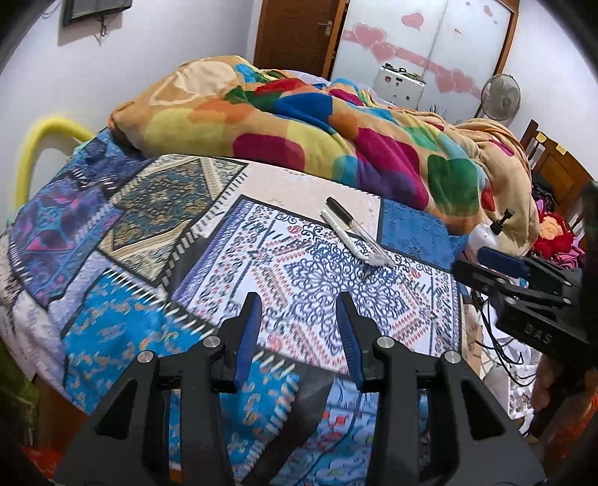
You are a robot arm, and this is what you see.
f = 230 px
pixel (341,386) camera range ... 7 inches
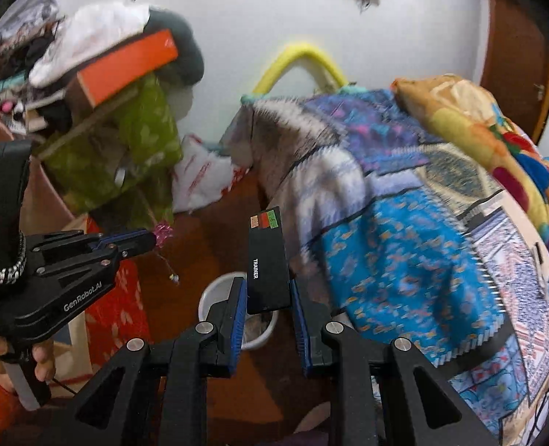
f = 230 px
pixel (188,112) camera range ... 36 inches
